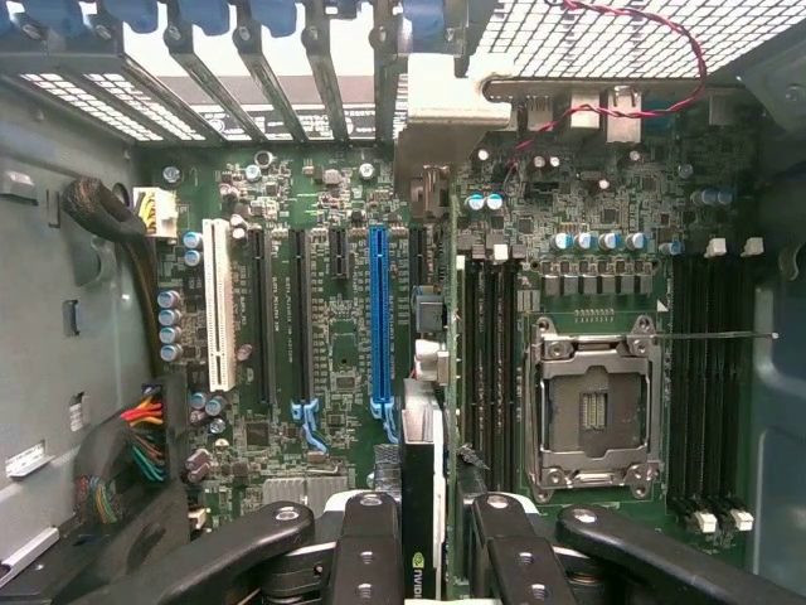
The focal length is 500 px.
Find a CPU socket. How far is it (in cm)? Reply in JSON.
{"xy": [592, 427], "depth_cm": 27.0}
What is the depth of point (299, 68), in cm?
16.4
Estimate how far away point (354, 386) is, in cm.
26.5
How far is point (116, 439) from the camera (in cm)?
20.4
